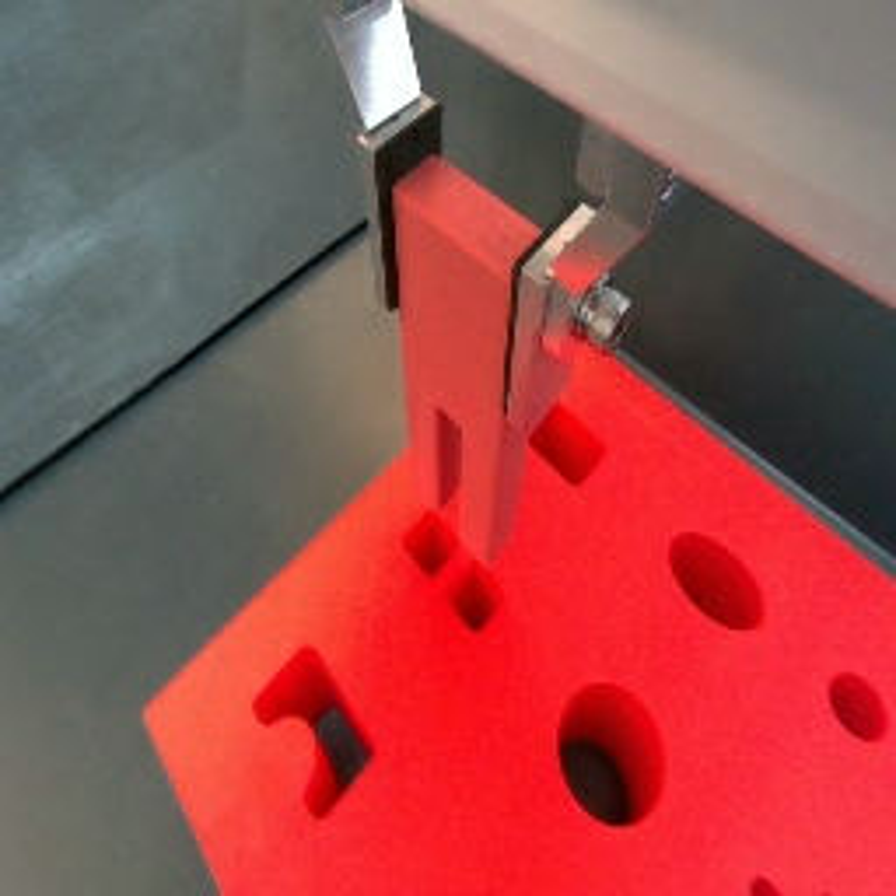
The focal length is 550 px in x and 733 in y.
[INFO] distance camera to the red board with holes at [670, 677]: 19.1 cm.
